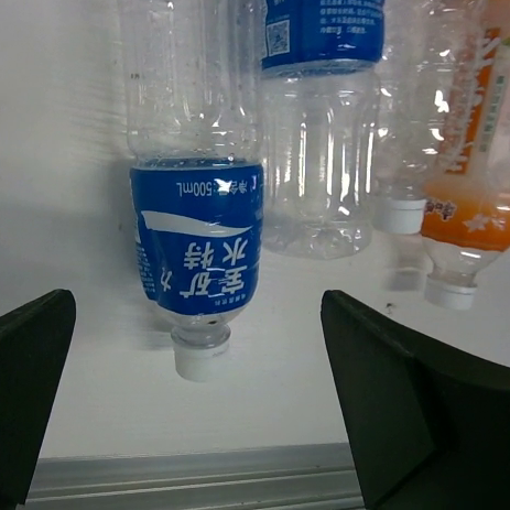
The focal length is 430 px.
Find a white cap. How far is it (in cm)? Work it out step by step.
Location: (400, 217)
Endpoints: (375, 215), (422, 216)
Span in pixels = √((422 - 375)² + (216 - 215)²) = 47 px
Real span ≈ 2.7 cm
Distance from the camera = focal length · real span / span in pixels = 430 · 2.7 / 47 = 24.7 cm
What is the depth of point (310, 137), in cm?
26.0
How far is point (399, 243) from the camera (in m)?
0.306
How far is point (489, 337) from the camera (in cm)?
36.3
